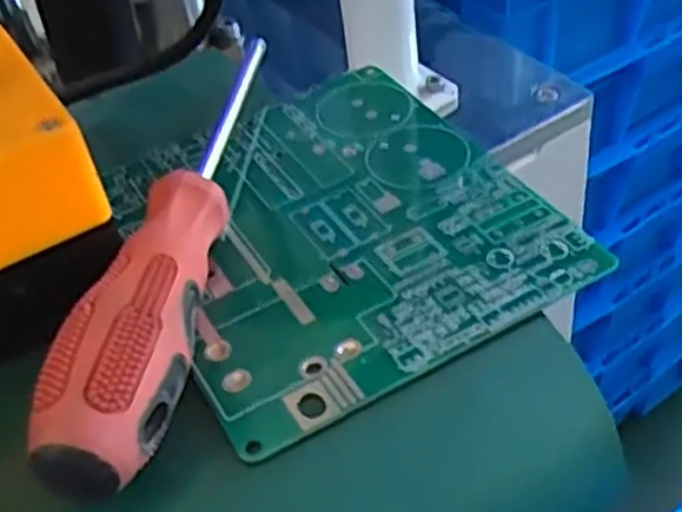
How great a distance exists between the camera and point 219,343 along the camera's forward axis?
0.853 feet

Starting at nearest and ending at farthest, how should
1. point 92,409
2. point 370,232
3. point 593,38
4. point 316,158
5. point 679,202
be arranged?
point 92,409, point 370,232, point 316,158, point 593,38, point 679,202

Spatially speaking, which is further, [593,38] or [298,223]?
[593,38]

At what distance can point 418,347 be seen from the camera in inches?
9.76

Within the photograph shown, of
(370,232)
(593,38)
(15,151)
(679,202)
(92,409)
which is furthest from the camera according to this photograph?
(679,202)

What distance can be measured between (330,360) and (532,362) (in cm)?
5.6

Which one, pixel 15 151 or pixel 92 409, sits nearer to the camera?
pixel 92 409

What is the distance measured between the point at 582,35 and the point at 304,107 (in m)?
0.482

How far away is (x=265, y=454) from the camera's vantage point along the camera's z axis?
230 millimetres

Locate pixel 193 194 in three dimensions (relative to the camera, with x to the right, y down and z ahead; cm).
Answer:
(-4.4, -1.9, 27.4)

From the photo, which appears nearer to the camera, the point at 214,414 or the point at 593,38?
the point at 214,414

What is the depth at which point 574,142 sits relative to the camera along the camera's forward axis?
51.9cm

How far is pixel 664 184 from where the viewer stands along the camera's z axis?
951mm

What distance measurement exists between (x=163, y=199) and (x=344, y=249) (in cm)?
5.6

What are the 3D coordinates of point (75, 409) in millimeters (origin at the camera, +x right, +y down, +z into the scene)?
(-61, 35, 210)

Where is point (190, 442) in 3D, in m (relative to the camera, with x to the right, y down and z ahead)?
(-0.039, 0.048, 0.234)

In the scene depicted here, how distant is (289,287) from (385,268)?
0.029m

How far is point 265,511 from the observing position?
22.4 cm

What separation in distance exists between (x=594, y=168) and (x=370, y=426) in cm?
68.2

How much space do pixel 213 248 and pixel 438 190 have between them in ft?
0.246

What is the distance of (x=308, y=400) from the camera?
24.0cm

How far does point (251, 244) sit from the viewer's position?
0.290 m

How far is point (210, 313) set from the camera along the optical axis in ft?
0.880
